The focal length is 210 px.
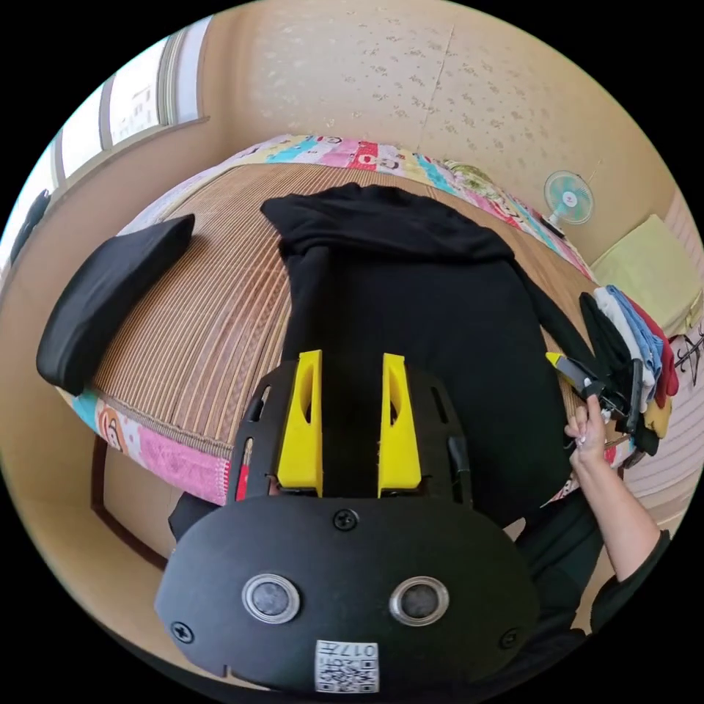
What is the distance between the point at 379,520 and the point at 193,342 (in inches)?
10.58

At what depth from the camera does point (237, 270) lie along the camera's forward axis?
0.271 metres

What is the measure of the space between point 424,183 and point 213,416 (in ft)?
3.036

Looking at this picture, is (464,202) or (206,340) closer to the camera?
(206,340)

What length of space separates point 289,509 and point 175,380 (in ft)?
0.762

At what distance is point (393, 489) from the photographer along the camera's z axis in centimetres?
6.1

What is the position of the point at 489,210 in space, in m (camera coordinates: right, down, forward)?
(0.570, -0.625, 0.628)

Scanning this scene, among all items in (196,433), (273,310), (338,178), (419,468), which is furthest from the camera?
(338,178)

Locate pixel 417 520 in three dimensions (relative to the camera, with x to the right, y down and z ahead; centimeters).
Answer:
(1.7, 4.4, 4.5)

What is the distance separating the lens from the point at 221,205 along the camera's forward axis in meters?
0.362

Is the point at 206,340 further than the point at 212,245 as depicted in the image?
No

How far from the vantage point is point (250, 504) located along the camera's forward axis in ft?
0.154

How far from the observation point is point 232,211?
35.1cm

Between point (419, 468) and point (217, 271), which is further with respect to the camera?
point (217, 271)

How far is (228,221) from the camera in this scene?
331 mm

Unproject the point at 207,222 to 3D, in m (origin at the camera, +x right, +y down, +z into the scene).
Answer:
(-0.320, -0.298, 0.326)

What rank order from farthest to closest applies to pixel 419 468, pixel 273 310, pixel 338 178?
1. pixel 338 178
2. pixel 273 310
3. pixel 419 468

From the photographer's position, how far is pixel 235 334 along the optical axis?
0.223 metres

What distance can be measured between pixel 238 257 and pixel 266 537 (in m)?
0.365

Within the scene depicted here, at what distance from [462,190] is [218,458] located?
120.3cm

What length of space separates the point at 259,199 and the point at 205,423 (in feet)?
1.665

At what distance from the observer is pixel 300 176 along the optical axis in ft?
1.563

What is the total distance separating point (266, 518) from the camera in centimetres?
4.4
